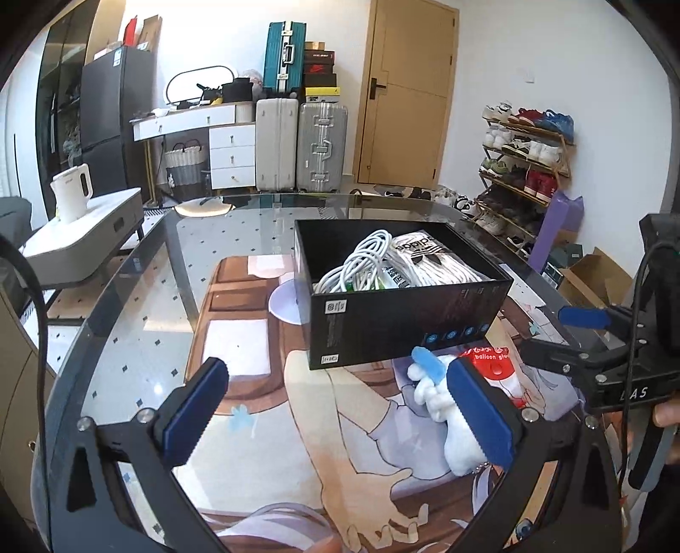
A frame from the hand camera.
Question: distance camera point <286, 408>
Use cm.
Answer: 16.5 centimetres

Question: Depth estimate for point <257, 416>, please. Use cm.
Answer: 15.6 centimetres

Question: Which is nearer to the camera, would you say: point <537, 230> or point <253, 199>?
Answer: Point <253, 199>

